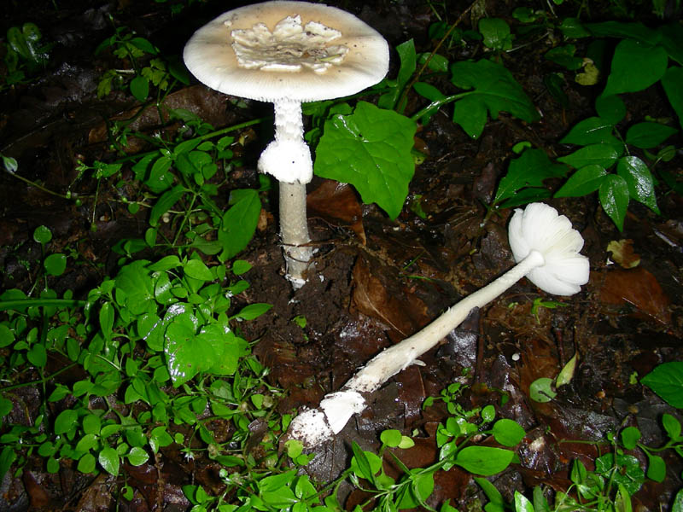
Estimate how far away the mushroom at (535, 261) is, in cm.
42.0
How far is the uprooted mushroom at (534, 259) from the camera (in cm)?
42.0
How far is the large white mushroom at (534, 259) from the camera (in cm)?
42.0
